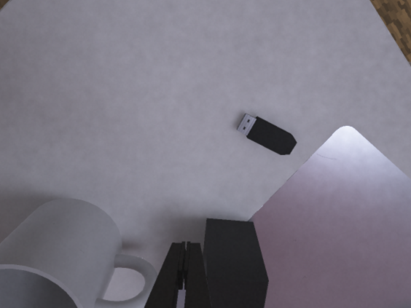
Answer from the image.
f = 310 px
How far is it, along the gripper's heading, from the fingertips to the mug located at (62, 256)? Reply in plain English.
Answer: 44 millimeters in the pointing direction.
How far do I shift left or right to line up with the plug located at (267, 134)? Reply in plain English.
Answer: Estimate: 52 millimeters to the right.
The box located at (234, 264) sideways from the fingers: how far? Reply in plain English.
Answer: 26 millimeters to the right to line up with the box located at (234, 264).
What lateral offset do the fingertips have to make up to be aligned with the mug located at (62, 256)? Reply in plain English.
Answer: Something like 80 millimeters to the left.
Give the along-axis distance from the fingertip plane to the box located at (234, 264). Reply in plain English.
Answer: That'd be 52 millimeters.
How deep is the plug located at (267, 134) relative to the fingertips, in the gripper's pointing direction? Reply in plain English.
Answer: Roughly 101 millimeters ahead of the tips.
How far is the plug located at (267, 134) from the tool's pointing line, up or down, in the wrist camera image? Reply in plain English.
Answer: 23 millimeters up.
